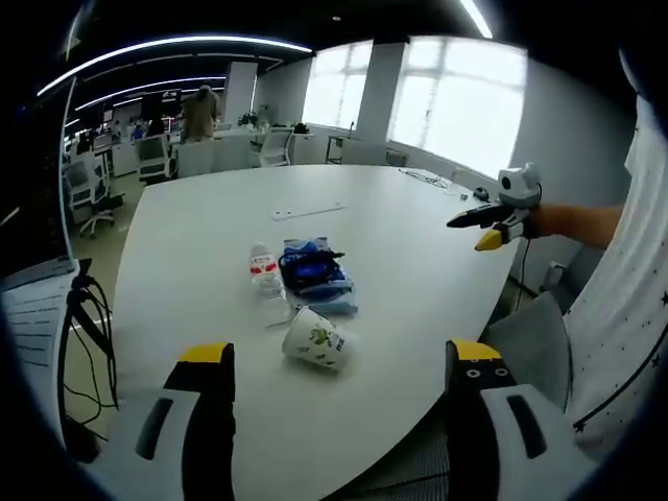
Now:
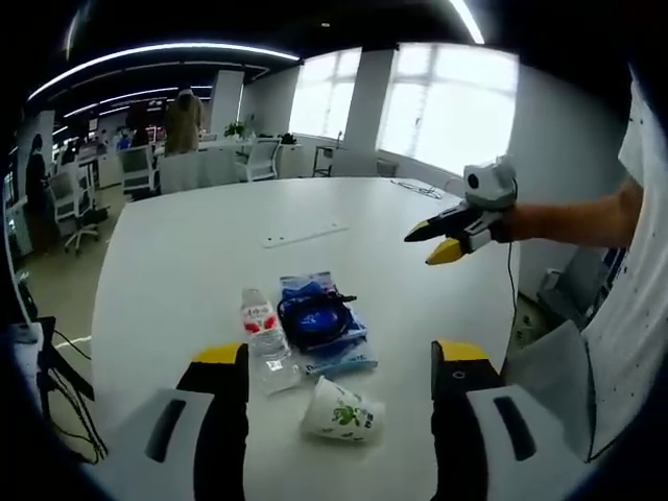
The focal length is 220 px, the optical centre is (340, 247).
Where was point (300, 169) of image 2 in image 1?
[312, 158]
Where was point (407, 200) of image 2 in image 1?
[413, 188]
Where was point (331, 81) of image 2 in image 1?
[344, 73]
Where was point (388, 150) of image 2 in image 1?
[399, 141]
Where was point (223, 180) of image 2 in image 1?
[237, 166]
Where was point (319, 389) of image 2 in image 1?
[301, 314]
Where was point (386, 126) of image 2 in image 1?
[397, 118]
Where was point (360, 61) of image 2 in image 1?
[372, 53]
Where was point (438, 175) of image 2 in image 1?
[446, 166]
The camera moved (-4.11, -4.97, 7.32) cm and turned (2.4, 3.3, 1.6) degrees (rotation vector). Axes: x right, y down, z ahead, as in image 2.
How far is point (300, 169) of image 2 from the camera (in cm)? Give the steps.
Match in image 1: (312, 158)
Lens distortion: small
Corrected for the turn = (312, 158) rotated by (-2.4, -3.3, -1.6) degrees = (297, 169)
Disparity in x = 297 - 300 = -3 px, too small to triangulate
Estimated depth: about 351.1 cm
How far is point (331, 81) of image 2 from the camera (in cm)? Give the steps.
Match in image 1: (344, 73)
Lens distortion: too large to triangulate
Estimated depth: about 314.6 cm
